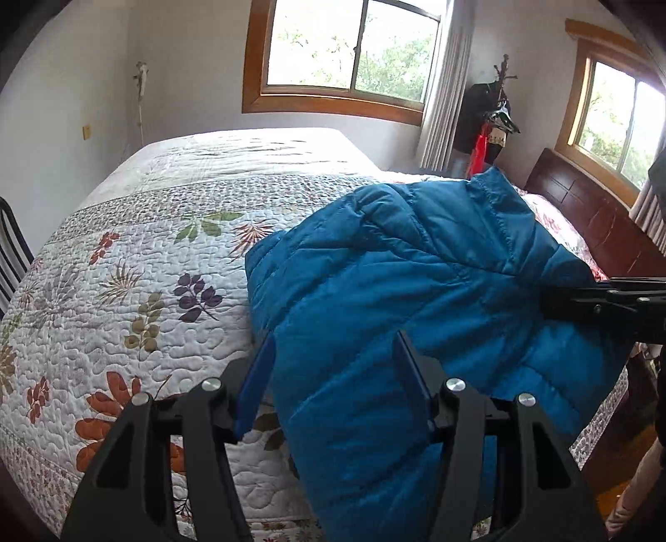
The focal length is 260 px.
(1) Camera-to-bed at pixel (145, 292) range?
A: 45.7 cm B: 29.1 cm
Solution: B: 29.1 cm
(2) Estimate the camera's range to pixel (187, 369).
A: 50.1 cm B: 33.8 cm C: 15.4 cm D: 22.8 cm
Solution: D: 22.8 cm
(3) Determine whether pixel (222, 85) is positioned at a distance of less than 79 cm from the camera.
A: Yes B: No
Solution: B: No
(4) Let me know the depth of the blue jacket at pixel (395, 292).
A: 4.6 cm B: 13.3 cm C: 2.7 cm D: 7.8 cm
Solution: B: 13.3 cm
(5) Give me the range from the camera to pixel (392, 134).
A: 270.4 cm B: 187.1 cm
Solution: B: 187.1 cm
